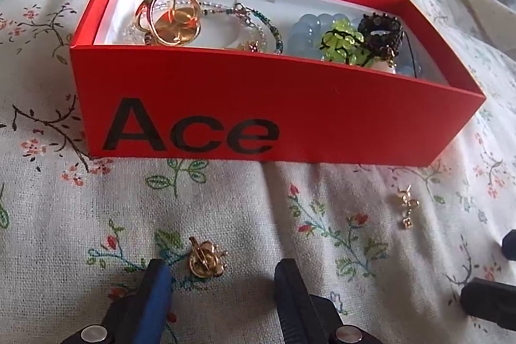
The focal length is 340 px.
> Could you tell me whether the tiny gold earring near [205, 258] would fit into a gap 23 mm wide?
Yes.
> Work out how far the red box near [149, 101] is from the tiny gold earring near [205, 258].
Roughly 60 mm.
